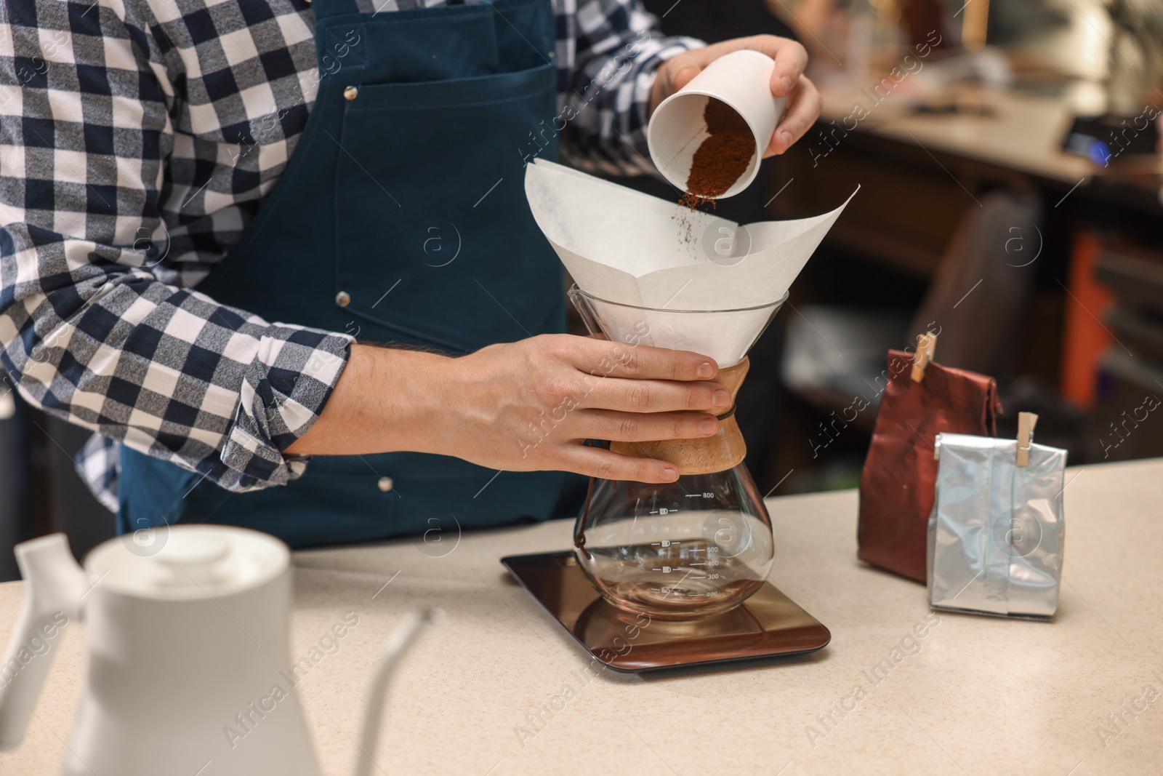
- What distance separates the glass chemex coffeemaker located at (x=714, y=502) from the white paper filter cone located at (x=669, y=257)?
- 19.0 cm.
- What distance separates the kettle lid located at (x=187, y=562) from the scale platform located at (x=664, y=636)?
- 40.2 cm.
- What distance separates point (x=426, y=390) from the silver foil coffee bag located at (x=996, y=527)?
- 40.0 cm.
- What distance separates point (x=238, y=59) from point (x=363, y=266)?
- 18.4 cm.
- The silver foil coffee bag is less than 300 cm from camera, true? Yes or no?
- Yes.
